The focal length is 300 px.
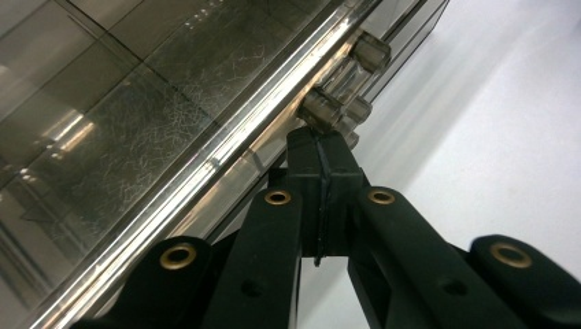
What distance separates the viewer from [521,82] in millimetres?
185

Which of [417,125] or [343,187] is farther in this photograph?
[417,125]

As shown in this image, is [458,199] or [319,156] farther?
[458,199]

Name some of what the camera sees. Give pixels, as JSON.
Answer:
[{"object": "clear latch", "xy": [336, 114]}]

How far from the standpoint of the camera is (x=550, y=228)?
159mm

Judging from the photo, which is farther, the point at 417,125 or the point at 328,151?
the point at 417,125

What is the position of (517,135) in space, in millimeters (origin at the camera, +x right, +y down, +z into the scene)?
(135, -18, 175)

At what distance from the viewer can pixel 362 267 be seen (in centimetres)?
8.0

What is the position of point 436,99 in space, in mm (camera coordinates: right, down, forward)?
(91, -41, 185)

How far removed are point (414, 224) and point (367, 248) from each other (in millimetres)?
13

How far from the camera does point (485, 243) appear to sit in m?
0.06

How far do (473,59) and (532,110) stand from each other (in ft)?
0.15

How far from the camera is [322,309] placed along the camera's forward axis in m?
0.15

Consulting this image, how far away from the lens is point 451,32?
199 millimetres

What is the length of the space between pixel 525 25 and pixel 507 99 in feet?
0.20

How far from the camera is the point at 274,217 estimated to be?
0.07 meters

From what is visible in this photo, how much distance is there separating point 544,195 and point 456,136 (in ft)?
0.18

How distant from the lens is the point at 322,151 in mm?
98
